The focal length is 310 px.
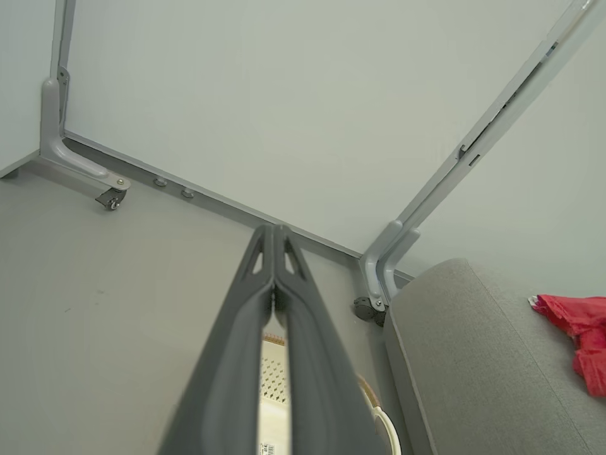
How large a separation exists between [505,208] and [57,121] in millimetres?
1177

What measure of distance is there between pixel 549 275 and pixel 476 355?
0.749 meters

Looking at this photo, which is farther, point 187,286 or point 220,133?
point 220,133

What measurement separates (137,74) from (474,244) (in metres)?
1.057

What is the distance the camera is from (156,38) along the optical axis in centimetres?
62.7

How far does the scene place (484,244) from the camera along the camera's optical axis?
1.014 metres

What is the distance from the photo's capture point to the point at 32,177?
0.659m

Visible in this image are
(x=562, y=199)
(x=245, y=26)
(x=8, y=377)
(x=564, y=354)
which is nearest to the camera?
(x=8, y=377)

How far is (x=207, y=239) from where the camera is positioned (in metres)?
0.820

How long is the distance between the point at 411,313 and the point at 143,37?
858mm

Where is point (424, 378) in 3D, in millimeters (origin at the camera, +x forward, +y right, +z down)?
(625, 231, 290)

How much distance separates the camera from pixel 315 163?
0.828 m

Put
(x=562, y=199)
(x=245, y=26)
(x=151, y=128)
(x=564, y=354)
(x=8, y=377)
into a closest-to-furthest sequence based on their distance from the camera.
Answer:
(x=8, y=377) → (x=564, y=354) → (x=245, y=26) → (x=151, y=128) → (x=562, y=199)

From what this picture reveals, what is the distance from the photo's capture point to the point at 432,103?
2.492 ft

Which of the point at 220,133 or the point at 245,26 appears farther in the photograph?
the point at 220,133

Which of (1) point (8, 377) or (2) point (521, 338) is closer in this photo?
(1) point (8, 377)

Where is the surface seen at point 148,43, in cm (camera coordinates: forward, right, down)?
(63.0, -34.0, -40.9)

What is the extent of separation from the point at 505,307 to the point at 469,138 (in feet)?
1.417

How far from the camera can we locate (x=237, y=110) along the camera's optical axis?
2.401ft

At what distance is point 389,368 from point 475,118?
2.136 feet

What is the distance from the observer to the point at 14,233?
0.544m

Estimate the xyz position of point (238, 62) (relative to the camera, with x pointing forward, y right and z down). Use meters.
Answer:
(0.671, -0.144, -0.372)

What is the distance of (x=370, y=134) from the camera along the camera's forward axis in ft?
2.598
